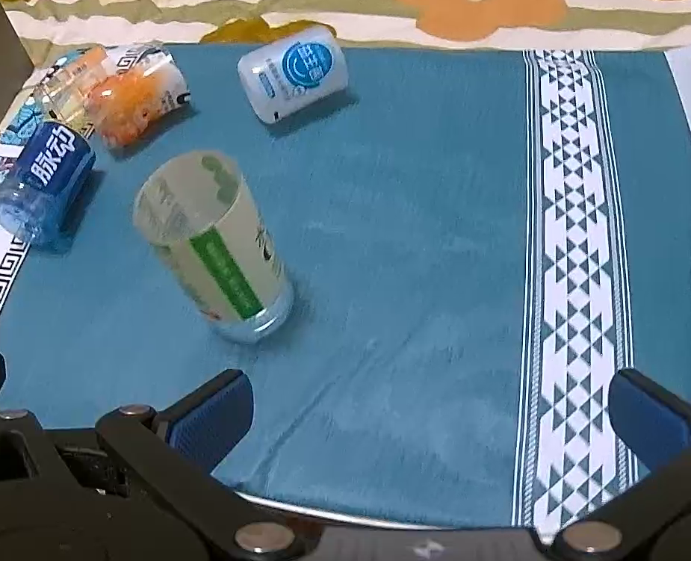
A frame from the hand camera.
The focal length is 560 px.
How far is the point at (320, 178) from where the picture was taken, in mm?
410 mm

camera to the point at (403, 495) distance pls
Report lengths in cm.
28.7 cm

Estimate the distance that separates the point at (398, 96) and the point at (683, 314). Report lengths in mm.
282 mm

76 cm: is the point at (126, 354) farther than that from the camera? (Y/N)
N

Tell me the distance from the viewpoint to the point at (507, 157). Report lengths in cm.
39.9 cm

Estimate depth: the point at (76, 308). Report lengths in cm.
37.9 cm

